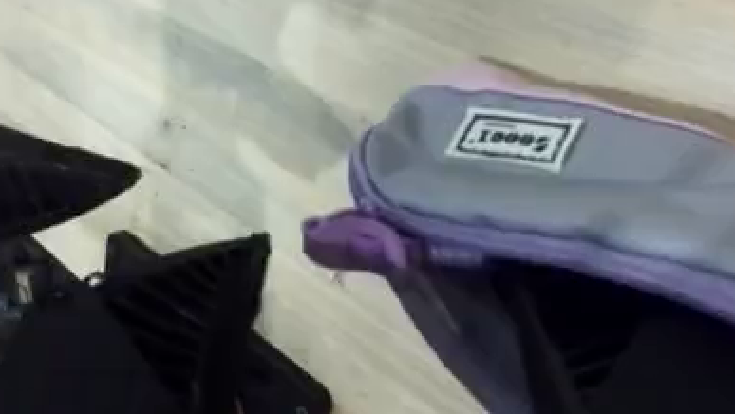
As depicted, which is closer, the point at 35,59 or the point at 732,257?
the point at 732,257

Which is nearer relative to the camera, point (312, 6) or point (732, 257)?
point (732, 257)

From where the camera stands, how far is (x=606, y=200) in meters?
0.20

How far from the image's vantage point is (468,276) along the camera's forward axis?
7.95 inches

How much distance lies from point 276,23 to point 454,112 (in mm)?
145

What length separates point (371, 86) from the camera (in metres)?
0.32

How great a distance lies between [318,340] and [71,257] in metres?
0.25

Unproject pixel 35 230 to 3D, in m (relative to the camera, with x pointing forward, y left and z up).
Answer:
(0.238, 0.113, -0.008)

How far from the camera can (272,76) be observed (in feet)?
1.16

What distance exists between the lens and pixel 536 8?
0.847ft

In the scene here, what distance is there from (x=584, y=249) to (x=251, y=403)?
0.884 feet

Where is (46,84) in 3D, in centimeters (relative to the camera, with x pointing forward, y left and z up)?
(50.1, 23.1, 8.8)

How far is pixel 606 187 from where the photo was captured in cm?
19.9

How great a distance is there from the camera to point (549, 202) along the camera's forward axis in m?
0.20

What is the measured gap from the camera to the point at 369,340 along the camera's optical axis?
35.0 centimetres

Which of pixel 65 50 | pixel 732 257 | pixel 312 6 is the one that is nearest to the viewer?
pixel 732 257

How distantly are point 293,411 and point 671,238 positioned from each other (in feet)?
0.84
